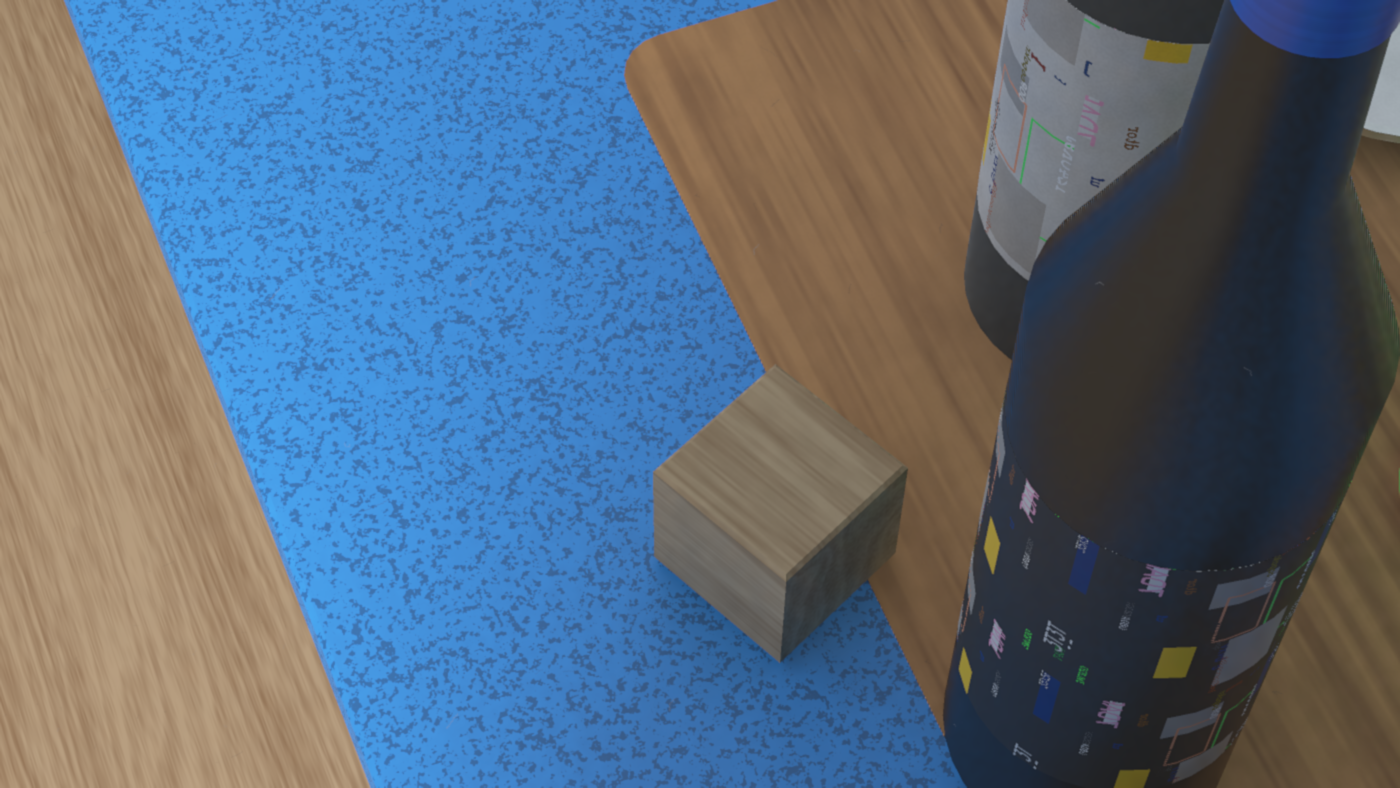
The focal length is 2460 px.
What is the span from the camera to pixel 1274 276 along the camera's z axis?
455 millimetres

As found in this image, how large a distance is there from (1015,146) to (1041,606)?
15.5 centimetres

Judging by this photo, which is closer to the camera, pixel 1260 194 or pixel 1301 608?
pixel 1260 194

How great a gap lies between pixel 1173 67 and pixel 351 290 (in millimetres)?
262

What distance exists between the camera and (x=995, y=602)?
0.571 meters

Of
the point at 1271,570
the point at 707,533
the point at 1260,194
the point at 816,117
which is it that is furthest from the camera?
the point at 816,117

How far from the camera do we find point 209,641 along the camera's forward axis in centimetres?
170.0

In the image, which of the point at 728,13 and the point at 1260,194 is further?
the point at 728,13

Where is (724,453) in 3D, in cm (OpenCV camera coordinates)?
(0.6, 1.6, 64.7)

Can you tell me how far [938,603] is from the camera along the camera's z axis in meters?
0.676

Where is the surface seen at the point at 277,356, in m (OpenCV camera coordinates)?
(-0.123, -0.011, 0.720)

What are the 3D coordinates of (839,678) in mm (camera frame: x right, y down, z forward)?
(38, 77, 664)

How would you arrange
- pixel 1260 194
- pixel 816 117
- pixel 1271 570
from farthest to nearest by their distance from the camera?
pixel 816 117
pixel 1271 570
pixel 1260 194

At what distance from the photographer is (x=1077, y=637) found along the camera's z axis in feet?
1.794

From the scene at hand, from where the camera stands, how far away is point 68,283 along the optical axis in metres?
1.866

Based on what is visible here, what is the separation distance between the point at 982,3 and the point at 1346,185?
0.355 meters

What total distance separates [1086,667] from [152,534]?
4.210ft

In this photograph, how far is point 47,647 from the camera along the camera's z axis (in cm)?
169.7

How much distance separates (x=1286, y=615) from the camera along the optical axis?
552 millimetres

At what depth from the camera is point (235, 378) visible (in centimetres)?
71.6

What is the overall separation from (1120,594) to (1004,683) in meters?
0.071

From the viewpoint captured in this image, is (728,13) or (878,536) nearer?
(878,536)
